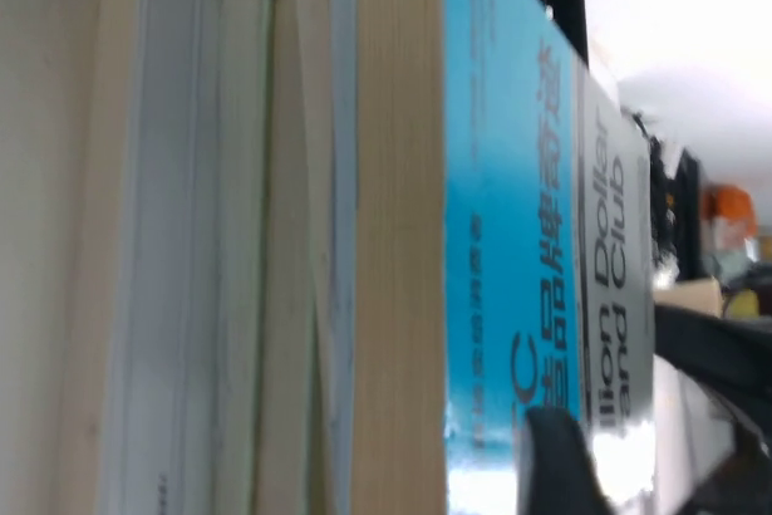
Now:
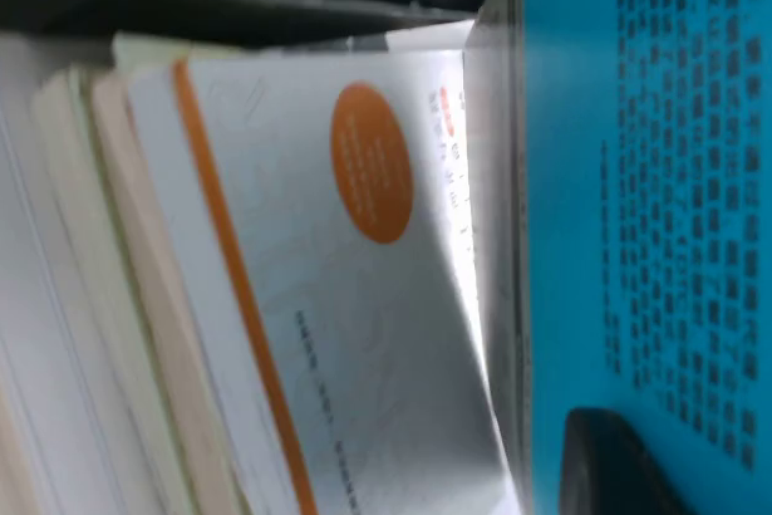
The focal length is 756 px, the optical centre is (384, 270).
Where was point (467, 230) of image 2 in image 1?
hidden
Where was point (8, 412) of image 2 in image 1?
[124, 230]
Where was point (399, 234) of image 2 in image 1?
hidden
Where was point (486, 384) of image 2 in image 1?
hidden
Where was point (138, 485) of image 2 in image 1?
[209, 358]
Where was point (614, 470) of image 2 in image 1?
on the gripper
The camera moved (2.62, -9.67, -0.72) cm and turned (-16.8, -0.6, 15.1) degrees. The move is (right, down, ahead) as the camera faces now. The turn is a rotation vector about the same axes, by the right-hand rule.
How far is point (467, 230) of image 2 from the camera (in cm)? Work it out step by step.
In image 1: hidden, so can't triangulate
Depth by eye ~ 32.2 cm
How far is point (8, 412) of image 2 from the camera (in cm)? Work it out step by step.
In image 1: (124, 230)
Lens distortion: small
Corrected for the turn = (124, 230) rotated by (16.8, 0.6, -15.1) degrees = (89, 74)
Disparity in y = 74 - 412 = -338 px
Pixels from centre = 74 - 270 = -196 px
Depth = (focal length * move down - pixels from centre * move ahead) / disparity = (756 * (-9.67) - (-196) * (-0.72)) / (-338) = (-7310.52 - 141.12) / (-338) = -7451.64 / (-338) = 22.0 cm
